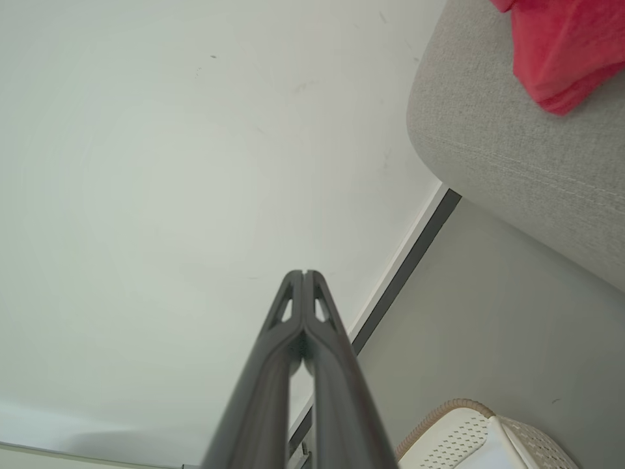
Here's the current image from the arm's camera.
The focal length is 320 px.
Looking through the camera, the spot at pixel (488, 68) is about 26 centimeters away.
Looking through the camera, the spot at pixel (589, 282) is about 44 centimeters away.
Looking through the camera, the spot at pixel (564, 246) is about 23 centimeters away.
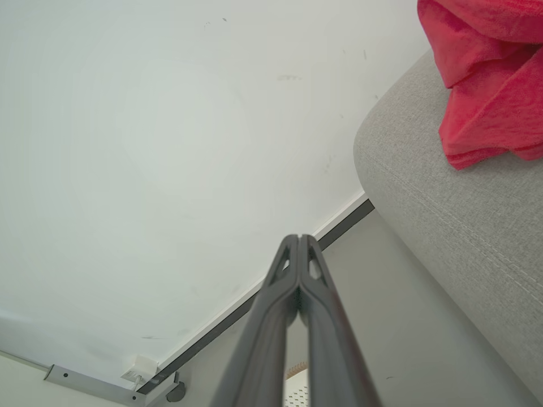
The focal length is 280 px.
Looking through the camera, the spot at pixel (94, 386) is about 85 centimeters away.
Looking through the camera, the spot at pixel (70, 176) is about 70 centimeters away.
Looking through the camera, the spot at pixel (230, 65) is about 61 centimeters away.
